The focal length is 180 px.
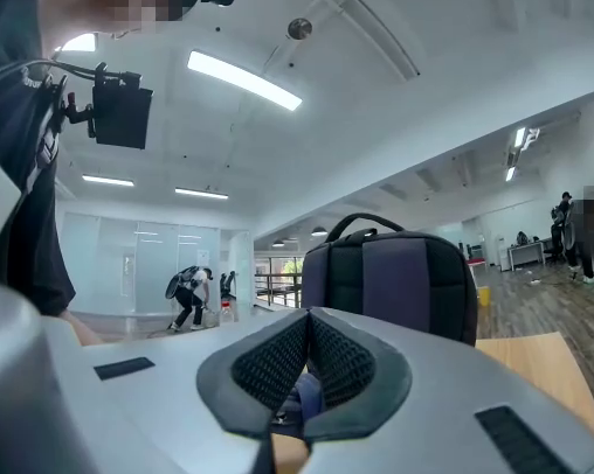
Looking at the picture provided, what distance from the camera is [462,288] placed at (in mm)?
157

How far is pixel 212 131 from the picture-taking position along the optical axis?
2.892m

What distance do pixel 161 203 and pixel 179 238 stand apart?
1095 mm

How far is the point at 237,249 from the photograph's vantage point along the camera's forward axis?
17.919ft

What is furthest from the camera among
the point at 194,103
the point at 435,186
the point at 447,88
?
the point at 435,186

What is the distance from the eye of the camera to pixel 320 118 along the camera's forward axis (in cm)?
272.6

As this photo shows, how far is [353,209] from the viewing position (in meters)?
5.984

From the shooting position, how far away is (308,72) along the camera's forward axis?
1.881 m

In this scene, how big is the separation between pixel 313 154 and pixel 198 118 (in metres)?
2.271

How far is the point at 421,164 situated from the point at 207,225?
5094 mm

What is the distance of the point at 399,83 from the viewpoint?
5.717ft

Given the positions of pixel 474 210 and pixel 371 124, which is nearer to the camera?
pixel 371 124

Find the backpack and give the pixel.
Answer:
(389, 274)

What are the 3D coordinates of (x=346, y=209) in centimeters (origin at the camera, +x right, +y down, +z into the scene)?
(172.0, -94.5, 592.2)

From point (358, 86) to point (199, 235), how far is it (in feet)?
16.366

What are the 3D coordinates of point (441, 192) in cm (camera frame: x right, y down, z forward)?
(481.6, -143.5, 470.9)

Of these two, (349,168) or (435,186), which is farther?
(435,186)

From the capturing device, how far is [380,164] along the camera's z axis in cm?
216.3
